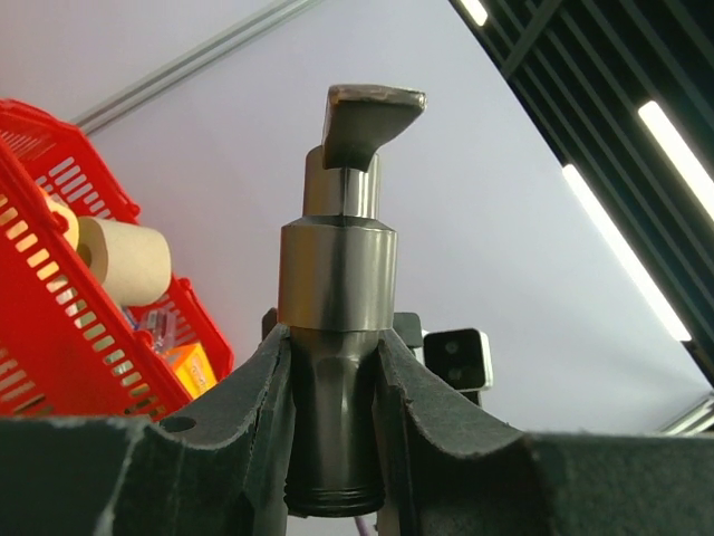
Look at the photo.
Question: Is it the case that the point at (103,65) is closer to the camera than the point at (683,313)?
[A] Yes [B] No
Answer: [A] Yes

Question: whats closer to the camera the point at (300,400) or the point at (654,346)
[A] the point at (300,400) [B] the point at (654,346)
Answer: [A] the point at (300,400)

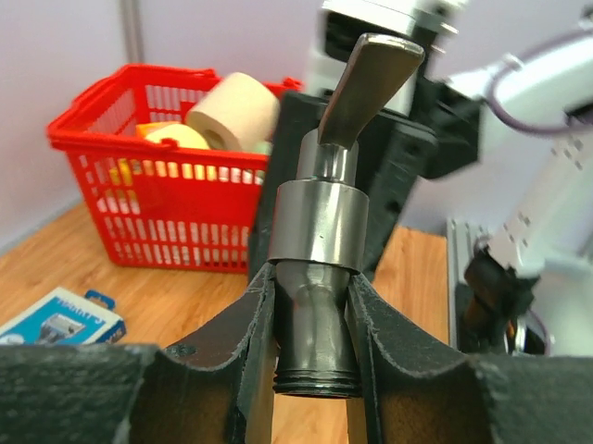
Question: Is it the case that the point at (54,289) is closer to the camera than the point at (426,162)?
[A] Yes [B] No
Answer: [B] No

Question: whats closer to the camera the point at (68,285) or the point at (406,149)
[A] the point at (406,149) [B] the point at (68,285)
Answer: [A] the point at (406,149)

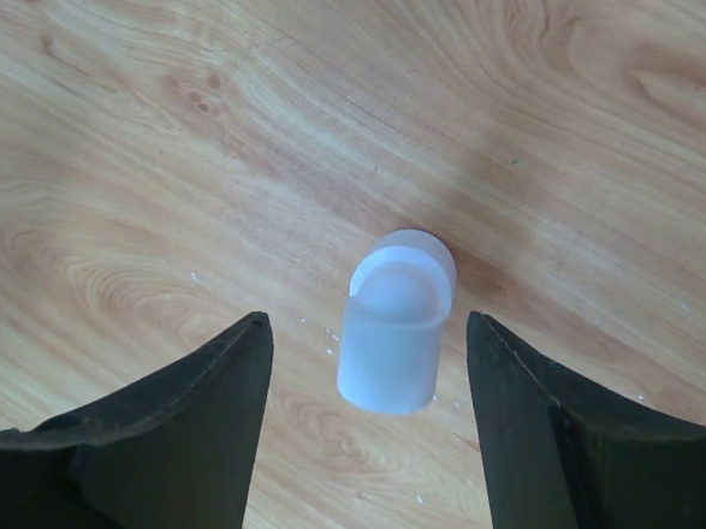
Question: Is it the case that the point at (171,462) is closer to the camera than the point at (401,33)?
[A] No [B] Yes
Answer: [B] Yes

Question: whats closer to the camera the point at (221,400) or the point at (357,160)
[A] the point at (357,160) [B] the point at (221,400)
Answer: [B] the point at (221,400)

